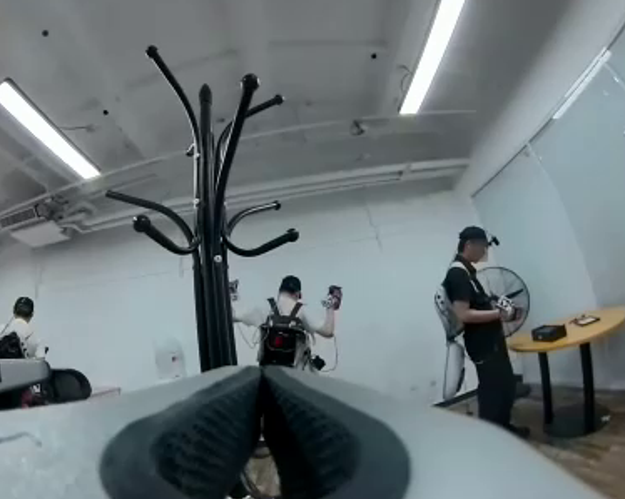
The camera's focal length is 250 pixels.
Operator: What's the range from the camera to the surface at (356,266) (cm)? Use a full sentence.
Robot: The surface at (356,266) has a depth from the camera of 307.5 centimetres.
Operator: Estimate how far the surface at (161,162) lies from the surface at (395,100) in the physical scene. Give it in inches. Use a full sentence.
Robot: In the real scene, the surface at (395,100) and the surface at (161,162) are separated by 127.0 inches, point to point.
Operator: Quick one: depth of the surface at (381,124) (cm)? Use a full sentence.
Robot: The surface at (381,124) is at a depth of 300.4 centimetres.
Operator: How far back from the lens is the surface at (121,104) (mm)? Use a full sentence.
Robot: The distance between the lens and the surface at (121,104) is 2054 millimetres.
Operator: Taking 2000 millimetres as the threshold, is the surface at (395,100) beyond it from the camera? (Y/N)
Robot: Y
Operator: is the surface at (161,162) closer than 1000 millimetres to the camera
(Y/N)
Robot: N
